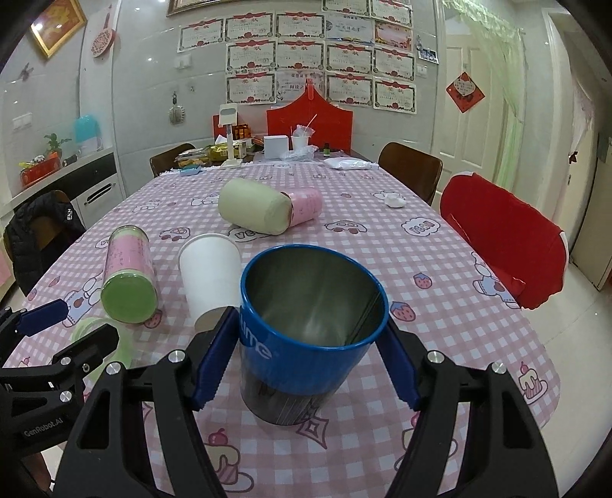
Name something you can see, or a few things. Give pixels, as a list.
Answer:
- blue rim band [306, 337]

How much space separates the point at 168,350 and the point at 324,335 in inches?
6.01

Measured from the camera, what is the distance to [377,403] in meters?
0.150

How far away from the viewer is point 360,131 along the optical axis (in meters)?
1.200

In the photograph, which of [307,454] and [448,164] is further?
[448,164]

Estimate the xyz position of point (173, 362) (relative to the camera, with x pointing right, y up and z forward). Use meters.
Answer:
(-0.045, -0.039, 0.066)

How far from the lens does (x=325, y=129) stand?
99.6 cm

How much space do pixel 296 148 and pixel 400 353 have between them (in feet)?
2.995

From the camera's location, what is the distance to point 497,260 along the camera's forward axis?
430 mm

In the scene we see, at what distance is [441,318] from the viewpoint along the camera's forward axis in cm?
22.0

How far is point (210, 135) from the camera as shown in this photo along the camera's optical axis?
1.156 m

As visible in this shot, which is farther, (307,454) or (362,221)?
(362,221)

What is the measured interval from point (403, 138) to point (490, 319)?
1.317 metres

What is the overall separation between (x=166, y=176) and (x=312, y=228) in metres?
0.646

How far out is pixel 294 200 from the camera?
35.3cm

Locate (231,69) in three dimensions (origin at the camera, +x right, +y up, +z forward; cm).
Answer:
(-39.2, 97.6, 95.5)

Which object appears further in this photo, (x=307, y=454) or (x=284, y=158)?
(x=284, y=158)

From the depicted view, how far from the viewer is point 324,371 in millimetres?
87
